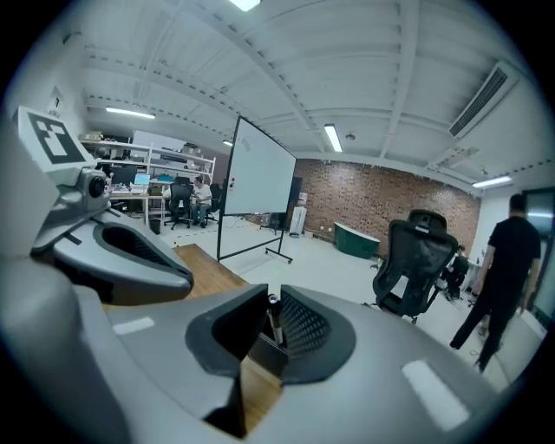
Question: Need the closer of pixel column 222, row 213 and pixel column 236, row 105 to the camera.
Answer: Pixel column 222, row 213.

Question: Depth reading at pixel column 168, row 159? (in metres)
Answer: 3.7 meters.

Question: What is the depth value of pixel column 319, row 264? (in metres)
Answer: 2.4 meters.

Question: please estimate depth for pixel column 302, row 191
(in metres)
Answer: 4.2 meters.

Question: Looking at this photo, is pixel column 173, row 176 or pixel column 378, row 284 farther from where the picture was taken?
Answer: Pixel column 173, row 176.

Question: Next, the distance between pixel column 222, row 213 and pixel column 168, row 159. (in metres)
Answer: 4.9 meters.

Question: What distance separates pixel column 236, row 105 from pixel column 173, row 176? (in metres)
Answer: 3.6 meters.

